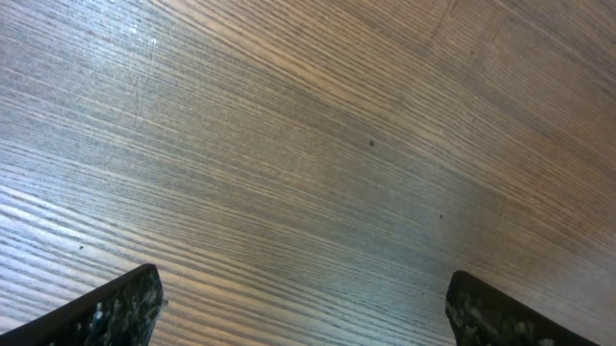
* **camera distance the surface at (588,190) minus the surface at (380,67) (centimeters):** 5.9
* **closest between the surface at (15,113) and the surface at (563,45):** surface at (15,113)
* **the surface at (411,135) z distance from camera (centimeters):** 20.8
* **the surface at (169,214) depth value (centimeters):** 19.0
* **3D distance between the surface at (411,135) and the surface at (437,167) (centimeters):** 3.2
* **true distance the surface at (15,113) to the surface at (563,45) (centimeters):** 33.8
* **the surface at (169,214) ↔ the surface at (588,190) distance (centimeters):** 31.8
